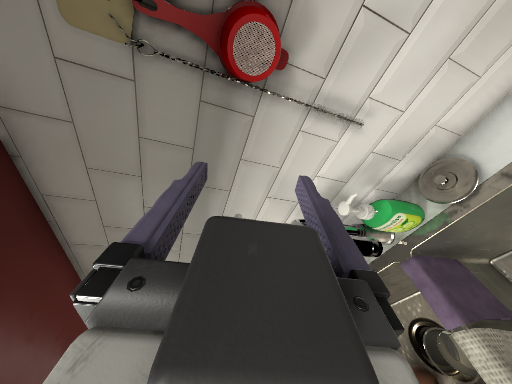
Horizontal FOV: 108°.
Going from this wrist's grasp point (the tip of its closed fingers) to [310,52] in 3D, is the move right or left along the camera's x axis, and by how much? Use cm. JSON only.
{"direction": "right", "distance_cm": 6.6}

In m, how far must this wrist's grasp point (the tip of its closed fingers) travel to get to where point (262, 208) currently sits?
0.225

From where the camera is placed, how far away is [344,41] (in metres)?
0.214

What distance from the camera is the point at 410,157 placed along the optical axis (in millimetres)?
344

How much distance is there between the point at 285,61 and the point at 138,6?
149mm

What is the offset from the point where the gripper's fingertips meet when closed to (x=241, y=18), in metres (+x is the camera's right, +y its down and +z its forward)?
(-0.010, -0.136, -0.009)

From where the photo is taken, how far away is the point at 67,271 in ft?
1.364

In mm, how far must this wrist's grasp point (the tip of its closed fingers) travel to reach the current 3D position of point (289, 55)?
158

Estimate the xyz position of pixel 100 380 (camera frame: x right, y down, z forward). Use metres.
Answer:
(-0.030, 0.036, 0.036)

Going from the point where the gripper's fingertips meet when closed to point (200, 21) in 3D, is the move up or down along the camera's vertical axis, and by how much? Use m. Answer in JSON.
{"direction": "up", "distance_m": 0.152}

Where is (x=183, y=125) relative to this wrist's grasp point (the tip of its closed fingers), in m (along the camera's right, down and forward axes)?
(-0.096, -0.077, 0.085)

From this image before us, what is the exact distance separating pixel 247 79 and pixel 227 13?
0.061 metres

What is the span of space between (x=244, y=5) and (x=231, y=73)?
5.8 cm

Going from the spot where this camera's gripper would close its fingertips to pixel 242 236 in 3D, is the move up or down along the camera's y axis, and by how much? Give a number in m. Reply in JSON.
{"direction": "down", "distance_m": 0.024}

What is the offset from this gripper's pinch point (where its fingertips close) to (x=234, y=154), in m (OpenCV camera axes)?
(-0.031, -0.046, 0.124)

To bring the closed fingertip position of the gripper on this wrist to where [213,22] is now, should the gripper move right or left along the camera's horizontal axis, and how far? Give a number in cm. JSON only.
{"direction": "left", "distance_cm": 3.9}

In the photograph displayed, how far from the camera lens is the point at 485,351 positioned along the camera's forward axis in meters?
0.263

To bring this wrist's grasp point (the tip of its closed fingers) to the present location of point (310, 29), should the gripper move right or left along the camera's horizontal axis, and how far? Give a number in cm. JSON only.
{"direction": "right", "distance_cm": 6.2}

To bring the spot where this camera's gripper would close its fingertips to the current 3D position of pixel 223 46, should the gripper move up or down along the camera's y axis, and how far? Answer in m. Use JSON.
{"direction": "up", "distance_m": 0.129}

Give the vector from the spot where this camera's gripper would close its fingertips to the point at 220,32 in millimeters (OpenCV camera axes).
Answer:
(-33, -148, 19)
